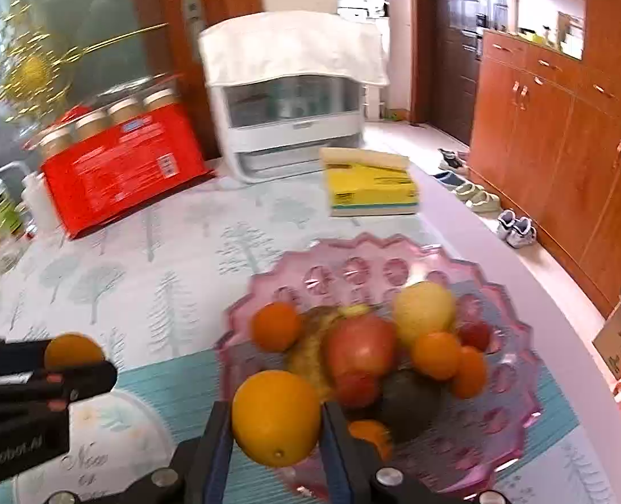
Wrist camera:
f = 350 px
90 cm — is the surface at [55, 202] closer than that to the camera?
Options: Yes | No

Yes

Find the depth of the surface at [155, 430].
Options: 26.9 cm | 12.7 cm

26.9 cm

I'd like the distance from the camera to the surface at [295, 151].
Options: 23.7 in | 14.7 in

23.7 in

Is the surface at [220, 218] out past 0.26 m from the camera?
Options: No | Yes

Yes

